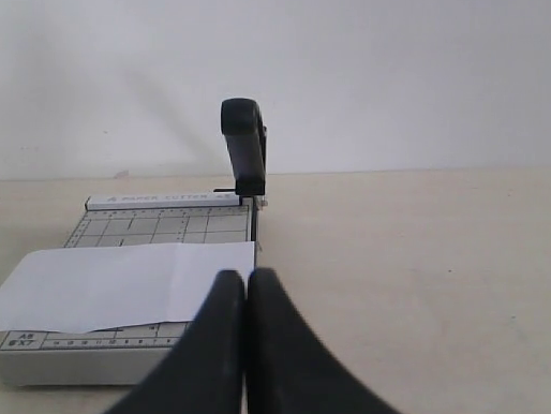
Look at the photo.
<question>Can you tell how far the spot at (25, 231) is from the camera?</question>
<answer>around 596 millimeters</answer>
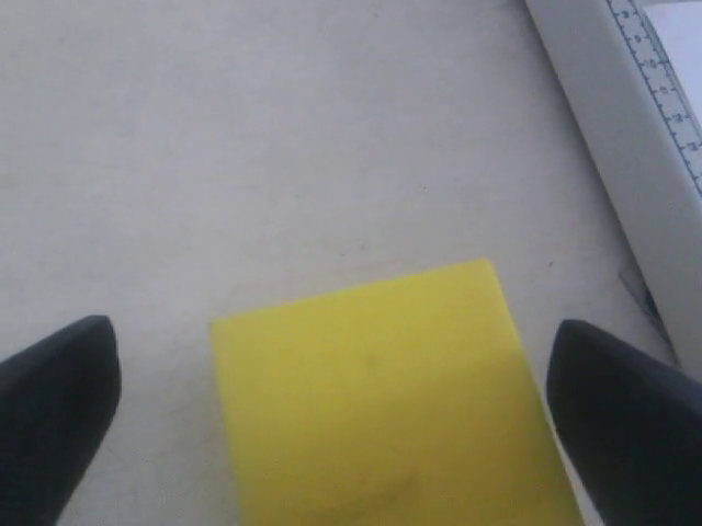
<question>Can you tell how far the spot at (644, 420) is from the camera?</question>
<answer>around 85 millimeters</answer>
